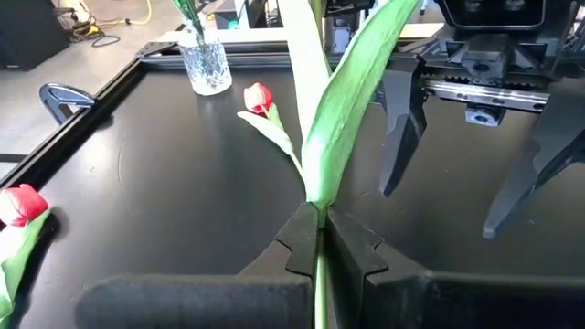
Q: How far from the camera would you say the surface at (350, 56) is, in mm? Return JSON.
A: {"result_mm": 103}
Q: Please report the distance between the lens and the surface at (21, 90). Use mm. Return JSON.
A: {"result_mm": 2427}
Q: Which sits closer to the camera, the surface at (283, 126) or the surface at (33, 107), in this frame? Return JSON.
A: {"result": "surface at (283, 126)"}
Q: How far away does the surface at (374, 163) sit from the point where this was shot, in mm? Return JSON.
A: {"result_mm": 332}
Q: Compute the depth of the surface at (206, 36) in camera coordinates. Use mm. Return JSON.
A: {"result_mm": 417}
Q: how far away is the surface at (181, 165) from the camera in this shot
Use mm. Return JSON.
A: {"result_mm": 355}
